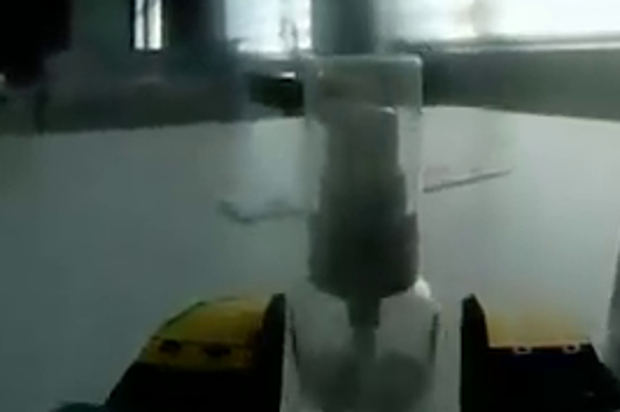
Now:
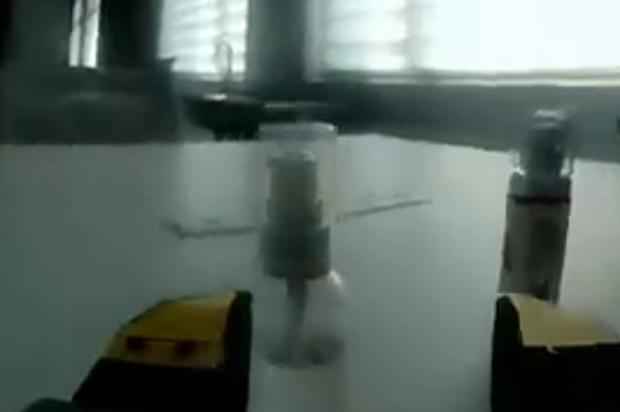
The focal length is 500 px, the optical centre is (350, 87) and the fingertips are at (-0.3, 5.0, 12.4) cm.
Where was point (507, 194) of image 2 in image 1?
out of view
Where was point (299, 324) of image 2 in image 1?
[364, 358]
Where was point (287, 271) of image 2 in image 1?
[350, 283]
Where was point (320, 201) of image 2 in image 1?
[401, 177]
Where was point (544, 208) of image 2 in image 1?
out of view
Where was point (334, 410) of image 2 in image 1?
out of view
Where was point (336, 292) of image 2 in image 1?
[420, 307]
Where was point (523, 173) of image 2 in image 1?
out of view
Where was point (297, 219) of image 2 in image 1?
[362, 208]
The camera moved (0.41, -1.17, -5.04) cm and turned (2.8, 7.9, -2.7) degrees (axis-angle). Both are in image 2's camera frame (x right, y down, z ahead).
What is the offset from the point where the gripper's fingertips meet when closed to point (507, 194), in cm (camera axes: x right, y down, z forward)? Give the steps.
Match in image 1: out of view, so can't triangulate
Estimated depth ≈ 23.4 cm
Right of the camera ≈ 7.7 cm
Down from the camera ≈ 5.3 cm
From the fingertips = (right, down, depth) - fingertips = (7.7, 5.3, 23.4) - (-0.3, 5.0, 12.4) = (8.0, 0.3, 11.0) cm
Between the fingers? no
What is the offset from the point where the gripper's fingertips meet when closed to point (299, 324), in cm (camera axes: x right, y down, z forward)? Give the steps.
Match in image 1: (364, 358)
Lens distortion: large, but it has little effect on this depth
Without the rotation = (364, 358) rotated by (-2.8, -7.9, 2.7) degrees = (280, 391)
Shift in y = 391 - 324 = 67 px
Pixels from centre = 391 - 87 = 304 px
Depth = (focal length · move down - pixels from centre · move ahead) / shift = (500 · (-1.17) - 304 · (-5.04)) / 67 = (-585 - (-1532.16)) / 67 = 947.16 / 67 = 14.1 cm
Right of the camera ≈ -1.6 cm
Down from the camera ≈ 7.3 cm
From the fingertips = (right, down, depth) - fingertips = (-1.6, 7.3, 14.1) - (-0.3, 5.0, 12.4) = (-1.3, 2.3, 1.7) cm
Between the fingers? no
